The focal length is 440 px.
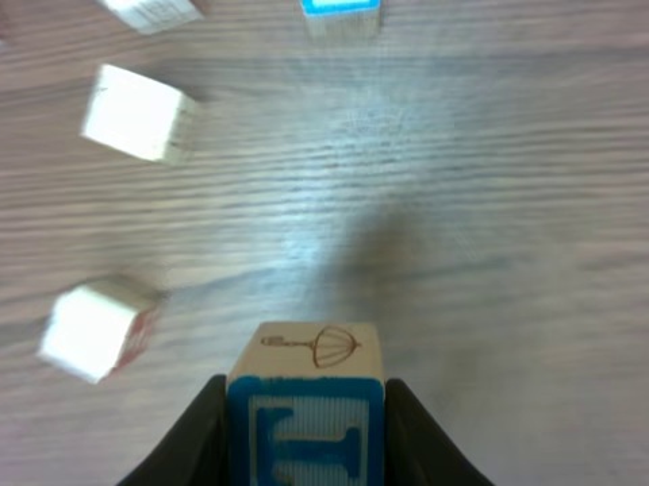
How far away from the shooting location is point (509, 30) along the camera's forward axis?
19.2cm

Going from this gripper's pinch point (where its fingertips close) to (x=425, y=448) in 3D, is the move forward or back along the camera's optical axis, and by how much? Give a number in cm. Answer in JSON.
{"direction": "back", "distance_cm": 3.0}

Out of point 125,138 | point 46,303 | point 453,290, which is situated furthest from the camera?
point 46,303

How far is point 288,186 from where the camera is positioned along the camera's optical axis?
20.9 cm

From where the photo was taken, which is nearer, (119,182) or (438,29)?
(438,29)

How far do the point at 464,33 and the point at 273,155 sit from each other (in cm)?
10.2

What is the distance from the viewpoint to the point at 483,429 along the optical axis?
209mm

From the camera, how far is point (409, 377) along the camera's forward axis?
0.693 ft

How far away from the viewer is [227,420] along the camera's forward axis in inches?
3.12

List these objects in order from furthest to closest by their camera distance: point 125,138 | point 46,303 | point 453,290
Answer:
1. point 46,303
2. point 453,290
3. point 125,138

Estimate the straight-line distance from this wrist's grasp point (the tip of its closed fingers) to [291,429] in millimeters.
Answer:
16

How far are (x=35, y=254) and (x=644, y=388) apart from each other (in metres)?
0.304

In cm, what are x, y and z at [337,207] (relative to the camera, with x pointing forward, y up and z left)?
(20.8, 1.7, -0.6)

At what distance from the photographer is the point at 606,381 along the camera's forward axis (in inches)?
7.93

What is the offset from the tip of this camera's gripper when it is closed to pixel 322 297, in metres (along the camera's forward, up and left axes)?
(0.117, 0.008, 0.000)

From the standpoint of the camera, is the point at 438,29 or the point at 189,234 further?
the point at 189,234

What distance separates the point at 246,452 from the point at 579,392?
183 mm

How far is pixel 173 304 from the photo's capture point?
22.0 centimetres

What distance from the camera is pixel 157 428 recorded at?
0.747ft

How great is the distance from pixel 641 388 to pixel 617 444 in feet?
0.096

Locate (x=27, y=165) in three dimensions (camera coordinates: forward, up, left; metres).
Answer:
(0.222, 0.040, 0.153)

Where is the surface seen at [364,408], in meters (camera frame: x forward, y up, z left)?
(0.079, -0.030, -0.007)

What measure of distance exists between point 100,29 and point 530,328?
0.824 ft

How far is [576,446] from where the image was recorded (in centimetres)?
20.5

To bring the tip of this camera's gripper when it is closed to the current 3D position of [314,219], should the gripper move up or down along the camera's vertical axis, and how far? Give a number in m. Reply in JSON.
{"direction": "up", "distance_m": 0.046}

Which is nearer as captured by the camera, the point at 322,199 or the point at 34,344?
the point at 322,199

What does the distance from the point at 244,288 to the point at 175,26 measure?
0.130m
